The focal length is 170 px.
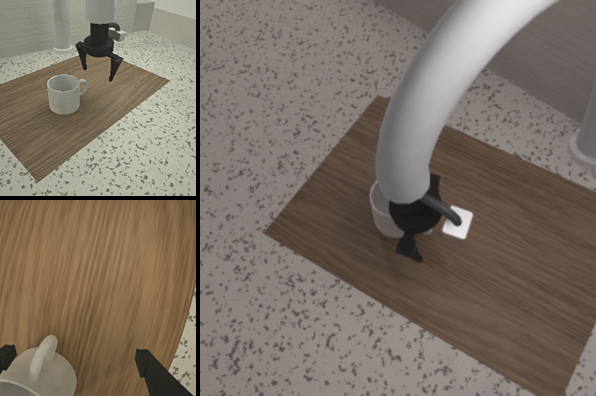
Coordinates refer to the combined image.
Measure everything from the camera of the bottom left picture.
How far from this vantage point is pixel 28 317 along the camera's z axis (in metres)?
0.191

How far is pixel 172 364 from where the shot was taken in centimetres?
18.7

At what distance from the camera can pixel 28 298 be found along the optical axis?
189 millimetres

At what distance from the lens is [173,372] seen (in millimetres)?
188

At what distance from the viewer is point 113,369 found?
0.192 m

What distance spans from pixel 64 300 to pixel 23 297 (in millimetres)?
53

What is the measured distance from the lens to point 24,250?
0.598ft

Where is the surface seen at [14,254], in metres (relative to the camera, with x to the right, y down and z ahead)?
(-0.102, -0.054, 0.184)

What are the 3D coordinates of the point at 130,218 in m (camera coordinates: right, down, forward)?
(0.037, -0.088, 0.171)

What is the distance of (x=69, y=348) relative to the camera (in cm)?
19.2

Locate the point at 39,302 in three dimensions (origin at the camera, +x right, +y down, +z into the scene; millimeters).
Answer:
(-68, 5, 188)

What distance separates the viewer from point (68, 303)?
18.6 cm

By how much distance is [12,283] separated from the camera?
188mm
